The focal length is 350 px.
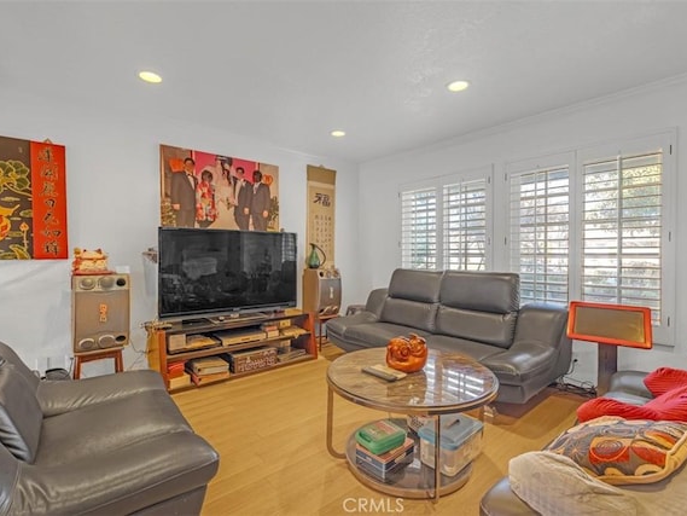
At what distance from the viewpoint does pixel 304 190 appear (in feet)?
14.7

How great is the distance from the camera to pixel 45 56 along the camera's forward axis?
2.35m

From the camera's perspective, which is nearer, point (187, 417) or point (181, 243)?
point (187, 417)

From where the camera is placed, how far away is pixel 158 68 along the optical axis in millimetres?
2460

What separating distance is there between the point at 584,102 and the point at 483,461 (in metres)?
2.91

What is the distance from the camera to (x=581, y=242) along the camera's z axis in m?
2.95

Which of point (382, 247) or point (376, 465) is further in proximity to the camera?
point (382, 247)

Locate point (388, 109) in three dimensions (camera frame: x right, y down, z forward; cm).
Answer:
(40, -131, 311)

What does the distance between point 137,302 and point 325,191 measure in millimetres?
2503

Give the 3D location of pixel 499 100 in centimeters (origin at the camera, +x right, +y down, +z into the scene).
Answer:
(130, -131, 289)

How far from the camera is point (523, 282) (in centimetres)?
336

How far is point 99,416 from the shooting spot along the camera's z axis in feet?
5.52

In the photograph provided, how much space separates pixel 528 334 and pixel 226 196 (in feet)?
10.4

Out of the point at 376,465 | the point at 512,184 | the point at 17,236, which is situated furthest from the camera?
the point at 512,184

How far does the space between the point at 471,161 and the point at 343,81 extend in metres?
1.84

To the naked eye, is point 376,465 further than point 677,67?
No

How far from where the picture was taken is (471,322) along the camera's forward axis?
3.19 meters

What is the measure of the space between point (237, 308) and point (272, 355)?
59 cm

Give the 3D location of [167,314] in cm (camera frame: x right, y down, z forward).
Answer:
(-152, 49, 312)

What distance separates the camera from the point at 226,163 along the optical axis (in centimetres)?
379

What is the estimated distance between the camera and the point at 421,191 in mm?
4272

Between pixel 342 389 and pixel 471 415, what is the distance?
128 centimetres

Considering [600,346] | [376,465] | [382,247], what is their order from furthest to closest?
[382,247], [600,346], [376,465]
